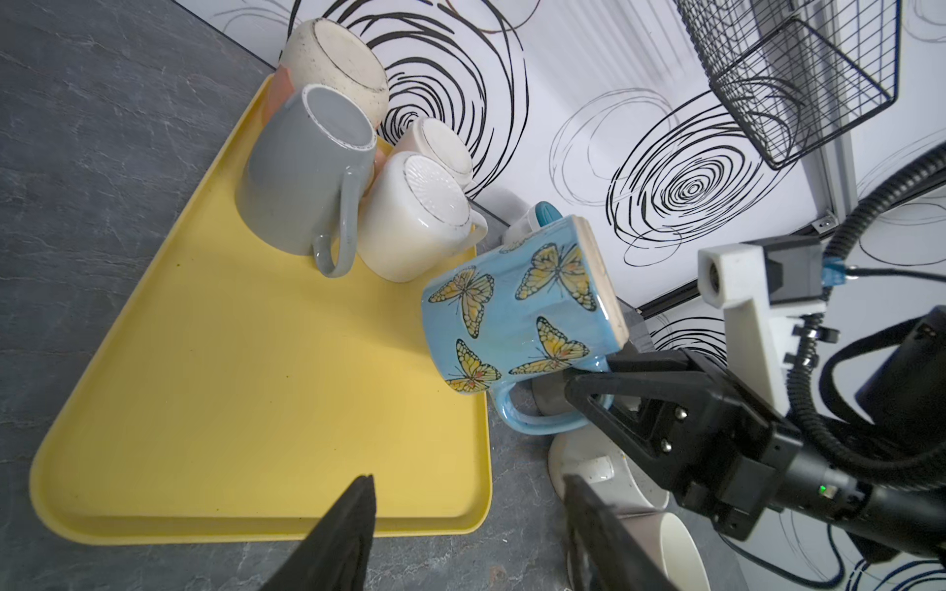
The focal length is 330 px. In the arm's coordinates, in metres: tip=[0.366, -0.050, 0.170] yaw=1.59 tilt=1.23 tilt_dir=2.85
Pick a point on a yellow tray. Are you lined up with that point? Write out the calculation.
Yellow tray: at (261, 384)
Where the gripper would land, going straight down: (285, 532)
Error right in the picture ≈ -0.037 m
Error up in the picture ≈ 0.074 m
Picture right, in the arm's axes = (cos(yaw), sin(yaw)) = (cos(1.59), sin(1.59)) = (-0.019, 1.000)
Picture up, in the arm's axes = (-sin(yaw), cos(yaw)) = (-1.000, -0.019)
Move = error right × picture right + error up × picture up = -0.037 × (-0.019, 1.000) + 0.074 × (-1.000, -0.019) = (-0.073, -0.038) m
Goal = tip + move = (0.366, -0.050) + (-0.073, -0.038) = (0.293, -0.088) m
Length of the move = √((-0.073)² + (-0.038)²) = 0.082 m
Lined up (within 0.02 m)? 0.082 ≥ 0.02, so no
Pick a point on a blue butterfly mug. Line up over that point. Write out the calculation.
Blue butterfly mug: at (523, 316)
Where the gripper would land, going straight down: (285, 532)
Error right in the picture ≈ 0.045 m
Error up in the picture ≈ 0.080 m
Picture right, in the arm's axes = (cos(yaw), sin(yaw)) = (cos(1.59), sin(1.59)) = (-0.019, 1.000)
Picture up, in the arm's axes = (-sin(yaw), cos(yaw)) = (-1.000, -0.019)
Move = error right × picture right + error up × picture up = 0.045 × (-0.019, 1.000) + 0.080 × (-1.000, -0.019) = (-0.081, 0.043) m
Goal = tip + move = (0.366, -0.050) + (-0.081, 0.043) = (0.285, -0.007) m
Length of the move = √((-0.081)² + 0.043²) = 0.092 m
Lined up before moving (within 0.02 m)? 0.092 ≥ 0.02, so no
